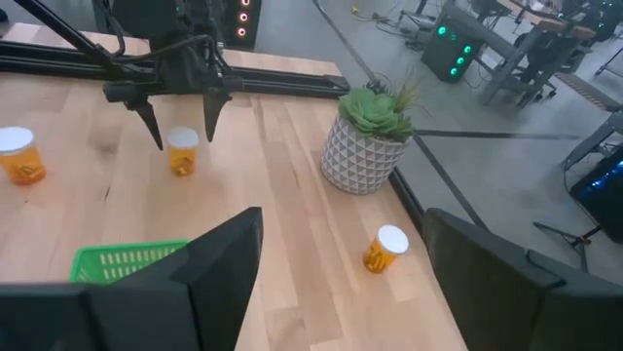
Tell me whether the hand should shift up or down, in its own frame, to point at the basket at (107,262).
Move the gripper down.
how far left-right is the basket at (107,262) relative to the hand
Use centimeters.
For the basket at (107,262): 23.2 centimeters left.
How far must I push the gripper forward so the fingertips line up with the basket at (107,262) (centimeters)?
Around 18.9 centimeters to go.
